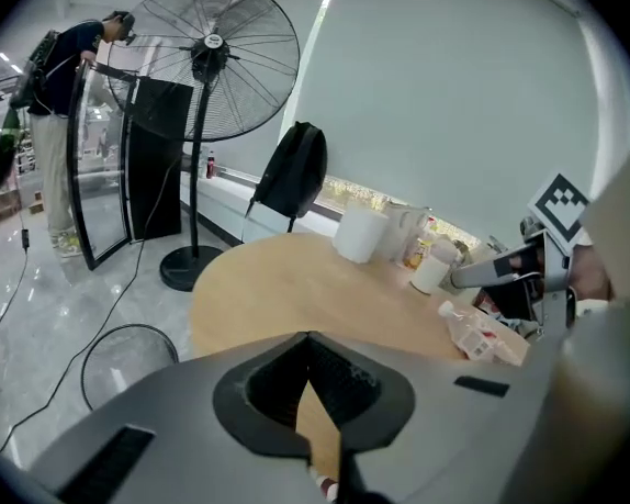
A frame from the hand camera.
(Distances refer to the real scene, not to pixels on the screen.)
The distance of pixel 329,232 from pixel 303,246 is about 0.38m.
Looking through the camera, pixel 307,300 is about 0.25m away.
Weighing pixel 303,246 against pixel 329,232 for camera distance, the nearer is pixel 303,246.
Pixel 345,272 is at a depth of 0.36m.
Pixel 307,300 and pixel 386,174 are 0.74m apart.
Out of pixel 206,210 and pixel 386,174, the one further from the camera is pixel 206,210.
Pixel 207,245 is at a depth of 1.04m.
